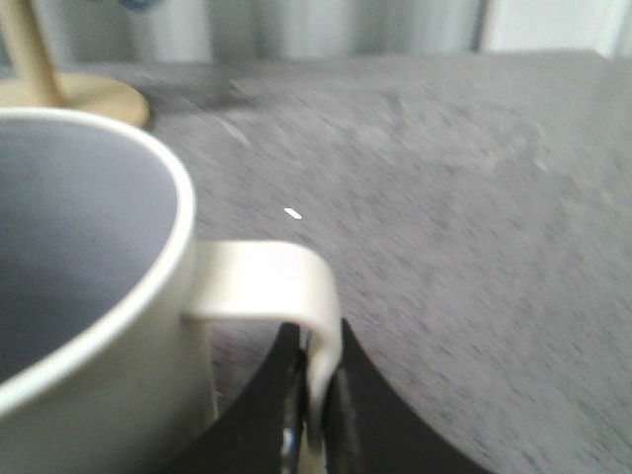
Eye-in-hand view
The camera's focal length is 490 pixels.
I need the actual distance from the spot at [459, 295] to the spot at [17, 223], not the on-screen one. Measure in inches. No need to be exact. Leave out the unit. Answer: 7
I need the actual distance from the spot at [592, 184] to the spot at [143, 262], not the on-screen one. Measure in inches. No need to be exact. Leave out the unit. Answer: 12
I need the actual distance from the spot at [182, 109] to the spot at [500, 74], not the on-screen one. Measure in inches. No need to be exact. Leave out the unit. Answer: 11
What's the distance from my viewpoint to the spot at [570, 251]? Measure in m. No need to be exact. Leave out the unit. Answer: 0.26
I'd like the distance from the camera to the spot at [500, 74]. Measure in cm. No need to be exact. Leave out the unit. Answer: 45
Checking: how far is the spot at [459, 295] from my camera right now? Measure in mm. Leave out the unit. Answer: 228
